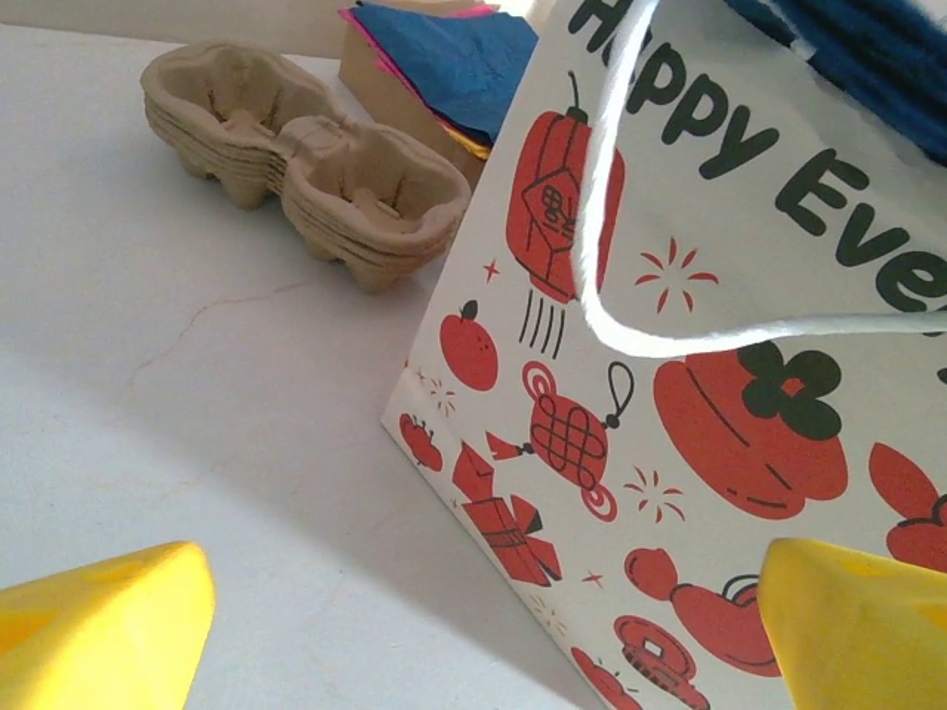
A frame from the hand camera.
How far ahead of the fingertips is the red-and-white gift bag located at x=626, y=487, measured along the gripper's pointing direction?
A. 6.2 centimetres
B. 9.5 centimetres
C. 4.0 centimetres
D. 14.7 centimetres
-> B
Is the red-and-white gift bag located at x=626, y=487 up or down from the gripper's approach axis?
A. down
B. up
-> A
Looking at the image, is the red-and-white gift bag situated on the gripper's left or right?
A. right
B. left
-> A
